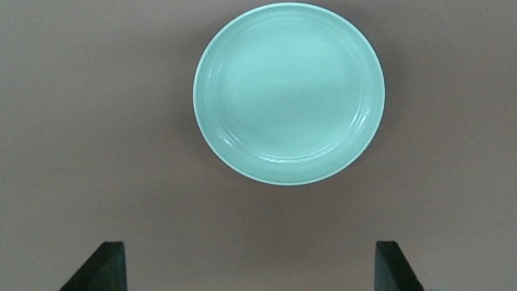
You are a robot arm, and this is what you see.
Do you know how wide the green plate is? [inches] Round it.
8
